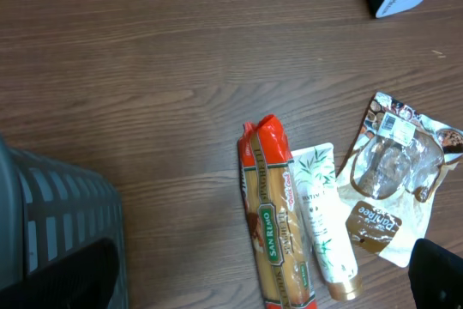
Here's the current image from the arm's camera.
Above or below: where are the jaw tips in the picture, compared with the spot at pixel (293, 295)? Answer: above
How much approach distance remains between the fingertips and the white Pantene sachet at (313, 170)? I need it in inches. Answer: 10.3 inches
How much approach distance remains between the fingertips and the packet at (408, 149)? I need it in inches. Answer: 12.3 inches
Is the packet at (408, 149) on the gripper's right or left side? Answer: right
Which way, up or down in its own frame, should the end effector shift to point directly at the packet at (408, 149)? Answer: down
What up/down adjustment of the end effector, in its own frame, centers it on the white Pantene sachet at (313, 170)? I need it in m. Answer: down 0.113 meters
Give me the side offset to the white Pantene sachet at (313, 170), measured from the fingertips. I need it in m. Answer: right 0.072 meters
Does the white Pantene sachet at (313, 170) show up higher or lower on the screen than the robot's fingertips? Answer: higher
